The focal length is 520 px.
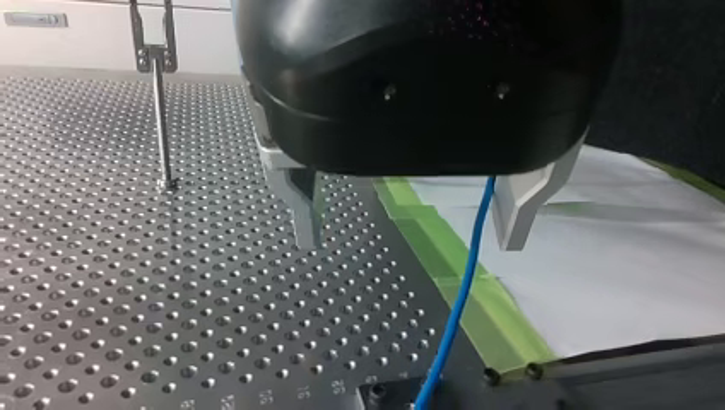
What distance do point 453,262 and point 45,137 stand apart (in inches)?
17.20

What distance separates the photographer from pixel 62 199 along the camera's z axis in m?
0.435

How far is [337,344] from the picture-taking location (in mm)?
326

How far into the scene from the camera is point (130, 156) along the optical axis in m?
0.523

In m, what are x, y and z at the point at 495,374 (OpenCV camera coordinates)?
(0.075, 0.091, 0.307)

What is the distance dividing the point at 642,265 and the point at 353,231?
0.843 ft

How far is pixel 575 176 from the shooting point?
64.5 centimetres

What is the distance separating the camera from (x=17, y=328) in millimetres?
301

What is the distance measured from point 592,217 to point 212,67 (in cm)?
96.6

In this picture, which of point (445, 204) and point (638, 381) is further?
point (445, 204)

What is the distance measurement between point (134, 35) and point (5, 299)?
216mm

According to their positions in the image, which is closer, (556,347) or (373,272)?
(556,347)

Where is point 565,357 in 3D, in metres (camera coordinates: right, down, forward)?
(0.127, 0.089, 0.338)

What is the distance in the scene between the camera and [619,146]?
750 mm

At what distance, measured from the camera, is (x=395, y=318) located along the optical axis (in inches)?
13.73

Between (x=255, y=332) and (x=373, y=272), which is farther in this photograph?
(x=373, y=272)

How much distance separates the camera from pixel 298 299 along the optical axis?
0.354m
